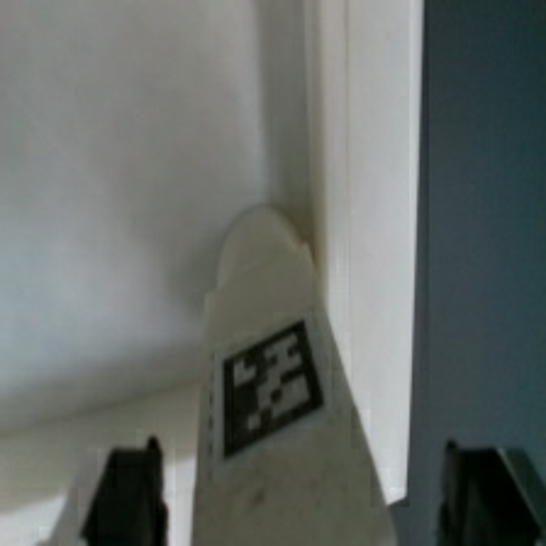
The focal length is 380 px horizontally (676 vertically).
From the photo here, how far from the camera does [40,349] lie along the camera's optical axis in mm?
131

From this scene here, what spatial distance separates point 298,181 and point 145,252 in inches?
2.09

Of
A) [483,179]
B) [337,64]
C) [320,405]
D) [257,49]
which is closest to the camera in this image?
[320,405]

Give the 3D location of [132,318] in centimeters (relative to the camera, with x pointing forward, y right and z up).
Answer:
(13.3, -5.0, -1.0)

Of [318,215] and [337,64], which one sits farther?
[318,215]

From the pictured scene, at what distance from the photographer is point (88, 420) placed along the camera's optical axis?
13.7cm

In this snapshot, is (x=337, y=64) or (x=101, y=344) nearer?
(x=337, y=64)

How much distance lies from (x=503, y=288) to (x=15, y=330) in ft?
0.594

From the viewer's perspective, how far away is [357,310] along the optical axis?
115 mm

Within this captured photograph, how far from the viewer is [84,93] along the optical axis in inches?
4.55

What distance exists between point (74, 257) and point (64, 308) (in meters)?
0.011

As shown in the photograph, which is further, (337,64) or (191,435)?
(191,435)

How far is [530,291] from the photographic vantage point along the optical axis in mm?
158

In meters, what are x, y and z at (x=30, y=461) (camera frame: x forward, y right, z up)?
(0.128, -0.082, -0.036)

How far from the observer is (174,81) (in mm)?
118

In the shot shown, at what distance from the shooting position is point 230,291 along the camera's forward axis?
108 millimetres

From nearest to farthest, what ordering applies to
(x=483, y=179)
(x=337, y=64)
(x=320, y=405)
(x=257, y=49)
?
1. (x=320, y=405)
2. (x=337, y=64)
3. (x=257, y=49)
4. (x=483, y=179)

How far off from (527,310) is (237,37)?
0.438 feet

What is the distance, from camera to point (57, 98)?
0.377 feet

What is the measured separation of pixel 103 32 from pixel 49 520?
0.085 m

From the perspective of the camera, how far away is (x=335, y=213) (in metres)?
0.107

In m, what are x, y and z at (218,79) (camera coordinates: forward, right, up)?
(0.119, -0.018, 0.033)
